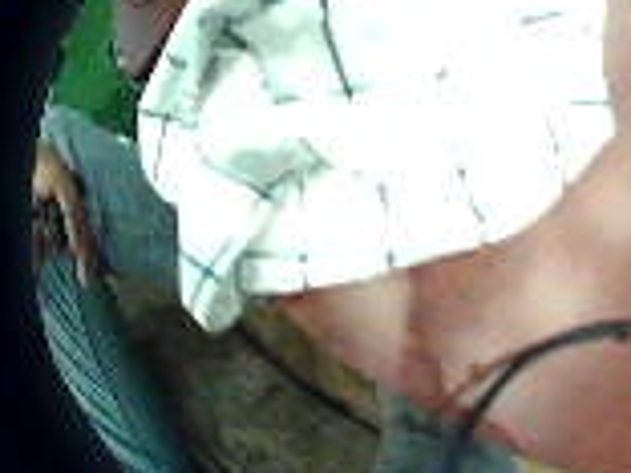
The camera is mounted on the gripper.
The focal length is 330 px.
Prompt: How far off is point x=580, y=256 from whoever took this picture?
Response: Around 165 millimeters.

Prompt: Depth check: which is nearer the camera, point x=608, y=139 or point x=499, y=398?
Response: Point x=608, y=139.

Prompt: Depth of point x=612, y=62 from the viewer?
Response: Around 134 millimeters.

Prompt: How far away does point x=479, y=390 sit from the point where this was shot?
Response: Around 211 millimeters.

Prompt: farther from camera: point x=628, y=204 or point x=511, y=365?
Response: Point x=511, y=365.

